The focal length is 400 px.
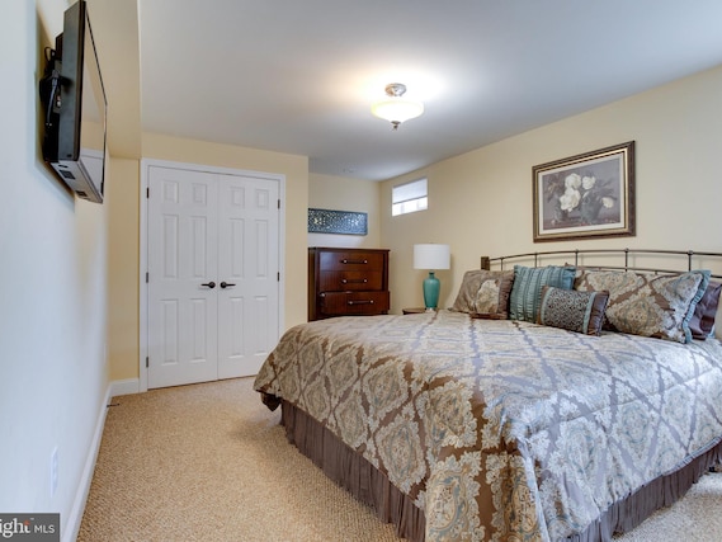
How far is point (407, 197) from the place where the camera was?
17.1ft

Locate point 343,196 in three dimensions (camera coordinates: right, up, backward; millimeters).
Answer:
(-230, 1006, -5395)

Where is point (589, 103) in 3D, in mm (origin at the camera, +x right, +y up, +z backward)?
(1699, 1243, -2894)

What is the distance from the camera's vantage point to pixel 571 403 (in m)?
1.36

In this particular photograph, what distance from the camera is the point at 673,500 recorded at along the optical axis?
1.82 m

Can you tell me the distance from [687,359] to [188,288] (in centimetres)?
386

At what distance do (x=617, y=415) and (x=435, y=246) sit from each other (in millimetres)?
2834

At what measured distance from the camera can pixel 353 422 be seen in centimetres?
188

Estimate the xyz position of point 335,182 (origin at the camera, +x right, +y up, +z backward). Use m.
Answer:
(-0.33, 1.18, -5.34)

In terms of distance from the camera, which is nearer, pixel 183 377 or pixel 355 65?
pixel 355 65

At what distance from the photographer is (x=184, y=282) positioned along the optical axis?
3923 millimetres

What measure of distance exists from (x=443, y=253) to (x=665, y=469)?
110 inches

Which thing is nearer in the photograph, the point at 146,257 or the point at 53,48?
the point at 53,48

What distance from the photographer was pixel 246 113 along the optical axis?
3245mm

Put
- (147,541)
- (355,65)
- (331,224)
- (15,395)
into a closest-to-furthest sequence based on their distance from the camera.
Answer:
(15,395), (147,541), (355,65), (331,224)

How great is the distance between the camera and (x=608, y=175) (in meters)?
2.91

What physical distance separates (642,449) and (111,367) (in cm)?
394

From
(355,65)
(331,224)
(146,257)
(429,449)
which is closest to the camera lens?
(429,449)

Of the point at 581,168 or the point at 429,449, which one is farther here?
the point at 581,168

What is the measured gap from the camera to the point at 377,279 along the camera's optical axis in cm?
513

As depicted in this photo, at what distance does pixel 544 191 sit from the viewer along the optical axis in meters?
3.36

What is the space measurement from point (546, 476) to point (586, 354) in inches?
29.2

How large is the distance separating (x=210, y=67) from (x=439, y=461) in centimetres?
255
